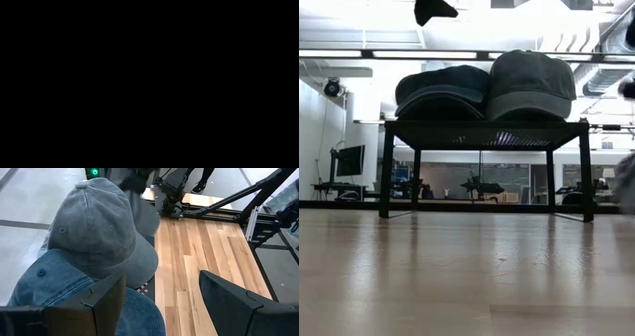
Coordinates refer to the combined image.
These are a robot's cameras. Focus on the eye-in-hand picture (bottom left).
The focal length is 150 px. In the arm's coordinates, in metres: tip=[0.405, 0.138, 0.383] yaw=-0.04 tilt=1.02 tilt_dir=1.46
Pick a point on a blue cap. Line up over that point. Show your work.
Blue cap: pixel (42, 285)
Going straight down, the gripper lands at: (144, 331)
Gap right in the picture: about -0.124 m
Gap up in the picture: about 0.023 m
Picture right, in the arm's axes = (cos(yaw), sin(yaw)) = (cos(-0.04), sin(-0.04)) = (0.999, -0.040)
Picture up, in the arm's axes = (-sin(yaw), cos(yaw)) = (0.040, 0.999)
Move = gap right * picture right + gap up * picture up = -0.124 * (0.999, -0.040) + 0.023 * (0.040, 0.999) = (-0.123, 0.028) m
Target = tip + move = (0.405, 0.138) + (-0.123, 0.028) = (0.282, 0.166) m
Distance to move = sqrt((-0.123)^2 + 0.028^2) = 0.126 m
Lined up to begin with (within 0.02 m)? 0.126 >= 0.02, so no
